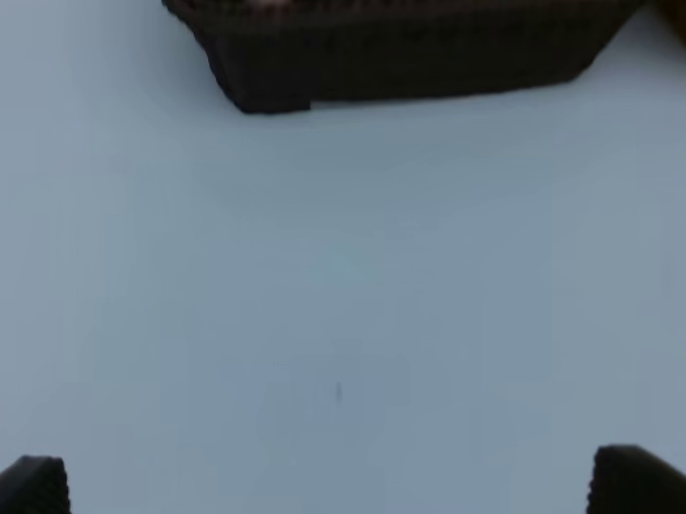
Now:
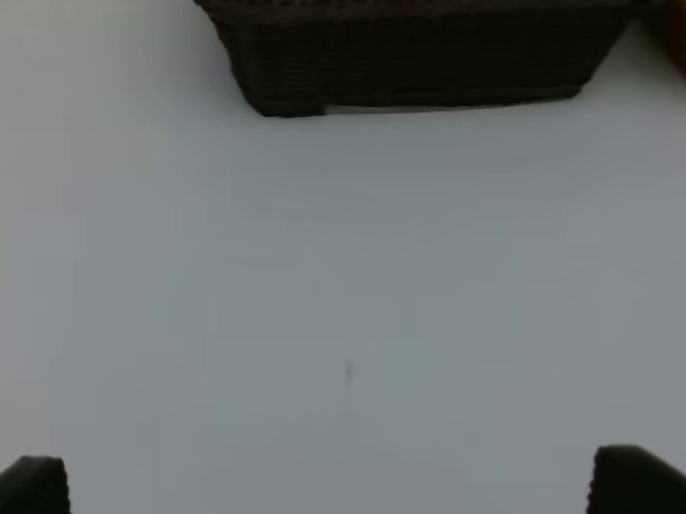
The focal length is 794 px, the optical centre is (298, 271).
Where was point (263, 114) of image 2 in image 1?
[245, 111]
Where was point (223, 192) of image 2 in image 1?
[206, 204]
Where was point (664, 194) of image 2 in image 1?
[668, 190]
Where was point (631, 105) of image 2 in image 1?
[635, 86]
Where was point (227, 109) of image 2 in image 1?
[207, 105]
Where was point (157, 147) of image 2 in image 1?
[135, 152]
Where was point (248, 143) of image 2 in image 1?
[231, 145]
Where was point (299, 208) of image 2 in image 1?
[287, 220]
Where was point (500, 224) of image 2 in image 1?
[497, 231]
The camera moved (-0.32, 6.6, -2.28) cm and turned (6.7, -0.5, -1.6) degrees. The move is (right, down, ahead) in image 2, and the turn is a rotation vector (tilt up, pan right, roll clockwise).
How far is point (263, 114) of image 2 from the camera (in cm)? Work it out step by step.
Same point in image 1: (245, 111)
Lens distortion: small
Without the rotation = (245, 111) rotated by (-6.7, 0.5, 1.6) degrees = (256, 205)
Disparity in y = 205 - 114 = 91 px
Pixels from centre = 205 - 271 = -66 px
Depth = (focal length * move down - pixels from centre * move ahead) / disparity = (794 * 6.6 - (-66) * (-2.28)) / 91 = (5240.4 - 150.48) / 91 = 5089.92 / 91 = 55.9 cm
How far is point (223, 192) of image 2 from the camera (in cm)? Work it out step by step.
Same point in image 1: (206, 204)
Lens distortion: small
Without the rotation = (206, 204) rotated by (-6.7, 0.5, 1.6) degrees = (214, 295)
Disparity in y = 295 - 192 = 103 px
Pixels from centre = 295 - 271 = 24 px
Depth = (focal length * move down - pixels from centre * move ahead) / disparity = (794 * 6.6 - 24 * (-2.28)) / 103 = (5240.4 - (-54.72)) / 103 = 5295.12 / 103 = 51.4 cm
